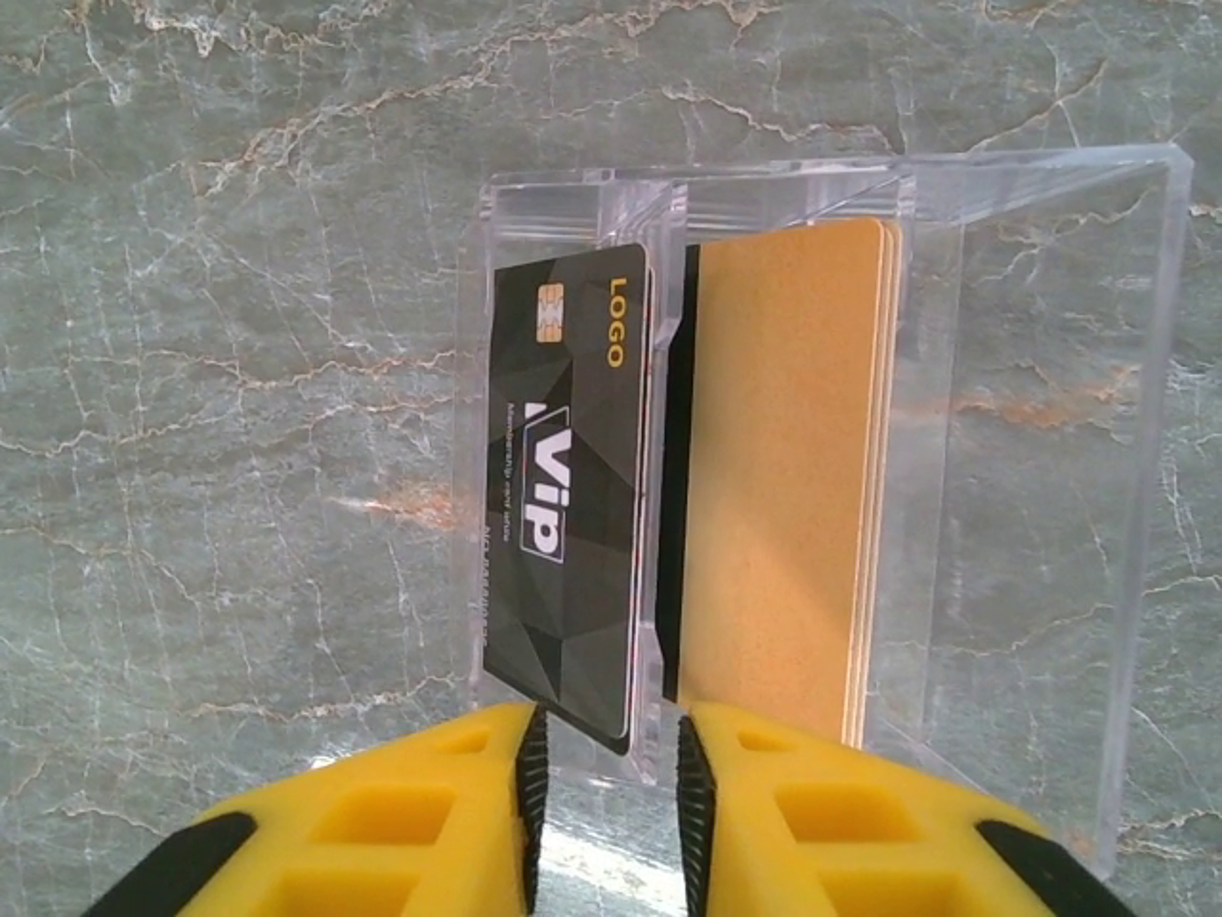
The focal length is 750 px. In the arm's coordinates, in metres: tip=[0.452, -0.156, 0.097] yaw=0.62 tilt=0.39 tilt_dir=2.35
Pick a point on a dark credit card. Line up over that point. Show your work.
Dark credit card: at (566, 367)
Where the gripper would land: (627, 649)
Error right in the image: about -0.011 m
Error up in the image: about 0.048 m
Image right, in the arm's axes = (cos(yaw), sin(yaw)) = (cos(0.62), sin(0.62)) = (0.814, 0.581)
Image up, in the arm's axes = (-sin(yaw), cos(yaw)) = (-0.581, 0.814)
Move = error right * image right + error up * image up = -0.011 * (0.814, 0.581) + 0.048 * (-0.581, 0.814) = (-0.037, 0.033) m
Target = tip + move = (0.452, -0.156) + (-0.037, 0.033) = (0.415, -0.123) m
Distance to move = sqrt((-0.037)^2 + 0.033^2) = 0.050 m
Lined up to begin with (within 0.02 m)? 0.050 >= 0.02, so no
